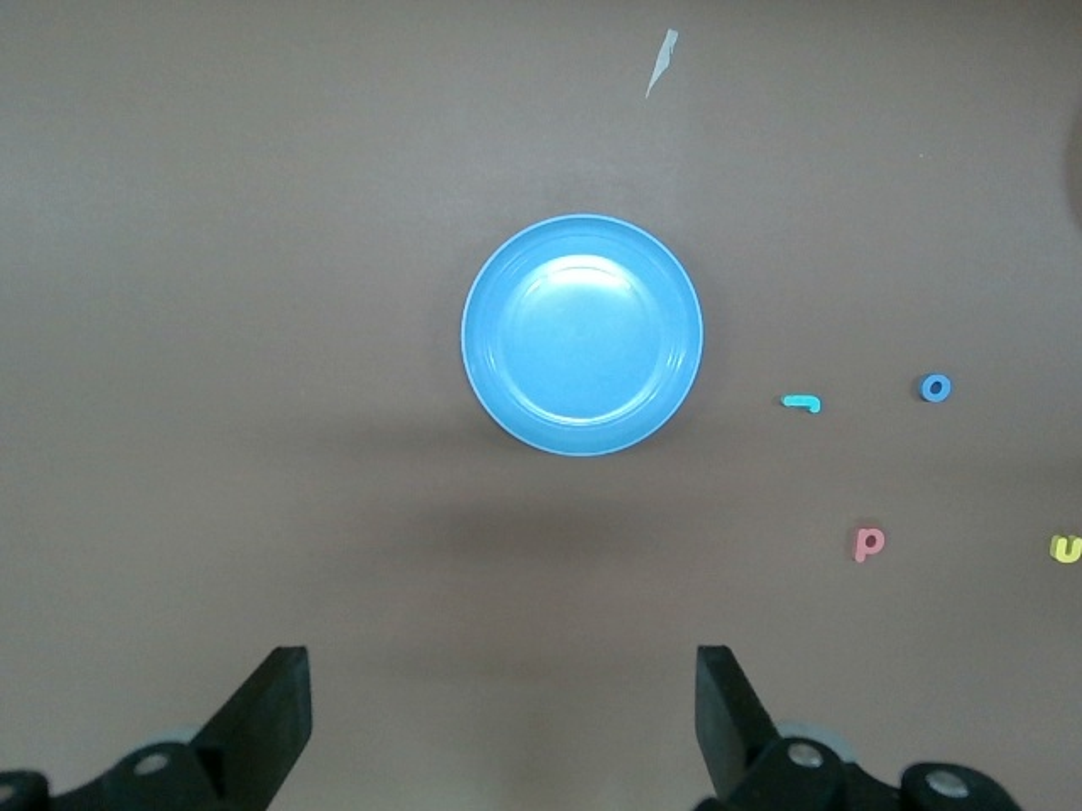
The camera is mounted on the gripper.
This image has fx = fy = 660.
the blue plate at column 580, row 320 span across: 20 cm
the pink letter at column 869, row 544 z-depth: 59 cm
